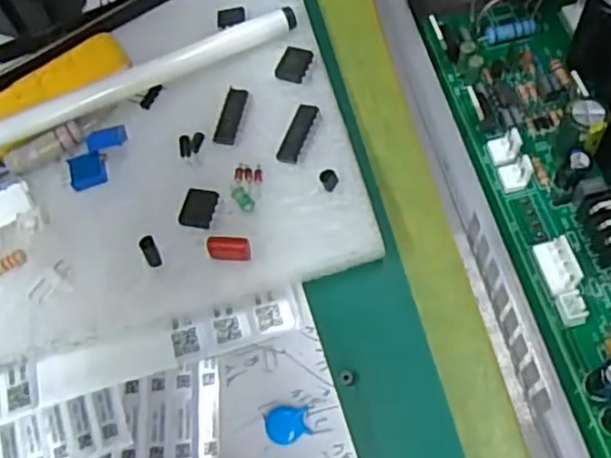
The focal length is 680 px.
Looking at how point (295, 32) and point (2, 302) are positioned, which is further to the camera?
point (295, 32)

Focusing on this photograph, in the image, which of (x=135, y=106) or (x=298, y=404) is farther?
(x=135, y=106)

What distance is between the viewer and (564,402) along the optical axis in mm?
176

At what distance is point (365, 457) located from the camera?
0.557ft

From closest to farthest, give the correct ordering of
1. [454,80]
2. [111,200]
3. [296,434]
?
1. [296,434]
2. [111,200]
3. [454,80]

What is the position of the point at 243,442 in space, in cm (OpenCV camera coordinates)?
(-1.6, 5.6, 17.6)

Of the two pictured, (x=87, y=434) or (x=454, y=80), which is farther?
(x=454, y=80)

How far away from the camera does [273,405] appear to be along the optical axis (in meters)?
0.180

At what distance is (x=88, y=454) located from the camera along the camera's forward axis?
176 mm

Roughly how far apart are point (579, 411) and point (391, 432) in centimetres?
5.1

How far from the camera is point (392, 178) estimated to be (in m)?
0.199

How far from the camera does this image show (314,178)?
0.191 m

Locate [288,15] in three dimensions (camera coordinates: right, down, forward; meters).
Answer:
(-0.005, -0.067, 0.215)

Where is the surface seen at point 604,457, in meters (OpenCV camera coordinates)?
(0.077, 0.059, 0.173)

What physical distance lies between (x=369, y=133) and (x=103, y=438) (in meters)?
0.114

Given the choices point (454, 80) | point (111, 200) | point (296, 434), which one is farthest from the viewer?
point (454, 80)

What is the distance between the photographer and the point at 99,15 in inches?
8.87

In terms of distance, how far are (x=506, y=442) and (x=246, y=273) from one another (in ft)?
0.256

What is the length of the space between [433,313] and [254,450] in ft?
0.194

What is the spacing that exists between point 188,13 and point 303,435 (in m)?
0.144

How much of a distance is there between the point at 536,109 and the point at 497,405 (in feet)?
0.342

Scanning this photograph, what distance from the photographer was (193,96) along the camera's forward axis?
0.699 feet

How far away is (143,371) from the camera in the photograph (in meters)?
0.185
